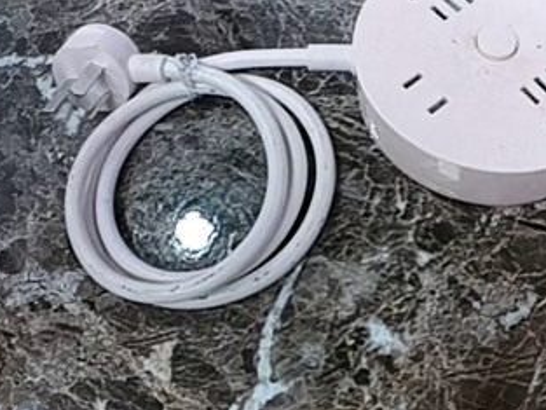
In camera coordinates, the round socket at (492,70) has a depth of 19 cm.
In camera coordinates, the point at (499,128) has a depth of 18 cm.
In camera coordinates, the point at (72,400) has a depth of 21 cm.
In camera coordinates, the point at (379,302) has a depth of 20 cm.
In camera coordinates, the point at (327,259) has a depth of 21 cm.
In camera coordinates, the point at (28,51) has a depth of 28 cm.
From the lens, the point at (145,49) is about 26 cm away.
